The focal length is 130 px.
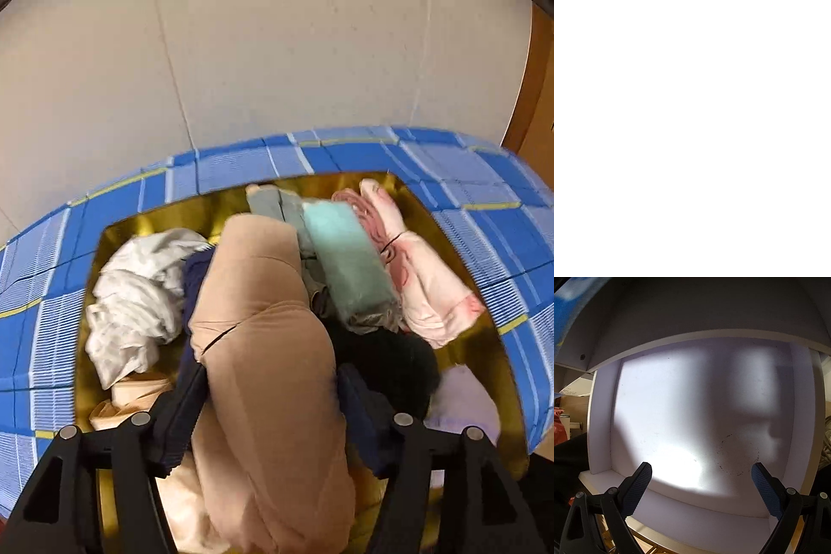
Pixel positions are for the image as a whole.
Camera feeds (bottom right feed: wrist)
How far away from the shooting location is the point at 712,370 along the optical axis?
0.677ft

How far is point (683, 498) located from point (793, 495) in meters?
0.207

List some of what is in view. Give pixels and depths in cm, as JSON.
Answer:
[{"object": "drawer floor", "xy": [736, 456], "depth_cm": 18.3}, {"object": "bare white drawer", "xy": [602, 426], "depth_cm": 27.8}]

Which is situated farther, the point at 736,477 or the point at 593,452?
the point at 593,452

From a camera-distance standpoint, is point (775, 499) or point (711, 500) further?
point (711, 500)

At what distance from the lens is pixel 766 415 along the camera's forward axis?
17.0 cm

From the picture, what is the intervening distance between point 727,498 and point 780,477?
9.6 cm

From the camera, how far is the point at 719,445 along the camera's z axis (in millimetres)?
194

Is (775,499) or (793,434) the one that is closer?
(775,499)

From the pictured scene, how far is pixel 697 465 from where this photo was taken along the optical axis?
20.5cm

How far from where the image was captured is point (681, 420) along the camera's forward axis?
0.221 meters

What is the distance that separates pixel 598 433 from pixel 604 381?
129mm

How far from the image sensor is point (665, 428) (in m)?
0.234

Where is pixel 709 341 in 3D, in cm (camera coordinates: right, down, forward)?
(3.0, -13.6, 21.2)

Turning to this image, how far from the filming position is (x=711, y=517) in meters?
0.173

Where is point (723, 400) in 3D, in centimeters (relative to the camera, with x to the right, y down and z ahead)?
(4.7, -2.4, 19.6)

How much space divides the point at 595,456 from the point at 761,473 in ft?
1.162

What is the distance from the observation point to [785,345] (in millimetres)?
157
